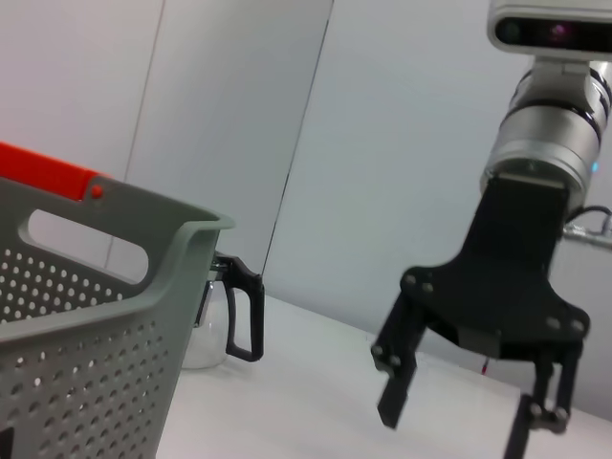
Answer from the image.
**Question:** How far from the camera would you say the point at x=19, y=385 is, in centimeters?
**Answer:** 21.7 centimeters

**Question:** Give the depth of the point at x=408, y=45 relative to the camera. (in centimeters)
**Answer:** 88.9 centimeters

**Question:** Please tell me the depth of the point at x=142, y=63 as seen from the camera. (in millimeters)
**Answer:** 596 millimeters

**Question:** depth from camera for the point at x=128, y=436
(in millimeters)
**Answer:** 302 millimeters

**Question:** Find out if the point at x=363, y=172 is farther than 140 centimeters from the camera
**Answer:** No

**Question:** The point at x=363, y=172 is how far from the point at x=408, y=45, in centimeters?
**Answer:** 20.2 centimeters

